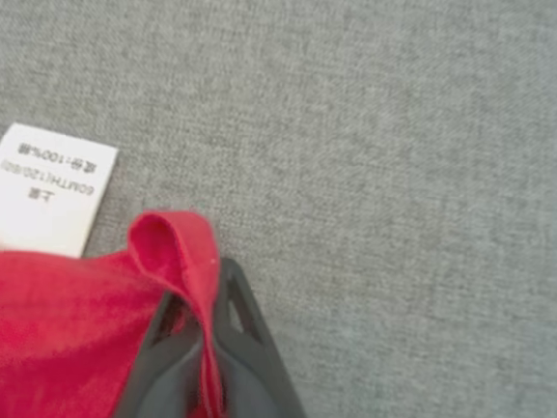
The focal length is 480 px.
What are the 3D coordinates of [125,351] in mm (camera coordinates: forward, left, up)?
(92, 31, -29)

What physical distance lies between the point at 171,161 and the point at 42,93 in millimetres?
35

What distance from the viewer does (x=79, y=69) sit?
109mm

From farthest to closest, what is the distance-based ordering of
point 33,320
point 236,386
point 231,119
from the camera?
point 231,119, point 33,320, point 236,386

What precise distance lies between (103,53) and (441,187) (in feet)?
0.283

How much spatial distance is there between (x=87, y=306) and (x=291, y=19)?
8.6cm

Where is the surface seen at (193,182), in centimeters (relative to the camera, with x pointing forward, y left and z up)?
(10.7, 1.9, 0.6)

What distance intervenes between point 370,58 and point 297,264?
55mm

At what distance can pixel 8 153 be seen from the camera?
0.327ft

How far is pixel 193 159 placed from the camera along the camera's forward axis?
0.357 feet

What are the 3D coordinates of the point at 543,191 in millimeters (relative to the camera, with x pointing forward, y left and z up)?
(125, -62, 4)

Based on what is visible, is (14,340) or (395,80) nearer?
(14,340)

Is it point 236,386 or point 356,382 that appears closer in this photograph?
point 236,386

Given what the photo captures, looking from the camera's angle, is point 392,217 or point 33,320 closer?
point 33,320

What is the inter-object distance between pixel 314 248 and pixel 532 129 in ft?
0.207

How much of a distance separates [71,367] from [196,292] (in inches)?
1.30

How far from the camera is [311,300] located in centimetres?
10.6

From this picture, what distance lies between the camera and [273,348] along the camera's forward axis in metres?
0.077

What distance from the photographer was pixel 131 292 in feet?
0.311

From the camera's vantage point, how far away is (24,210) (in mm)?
97

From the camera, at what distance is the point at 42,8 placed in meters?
0.112

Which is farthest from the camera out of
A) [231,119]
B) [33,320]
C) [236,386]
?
[231,119]

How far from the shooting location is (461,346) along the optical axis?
11.0cm
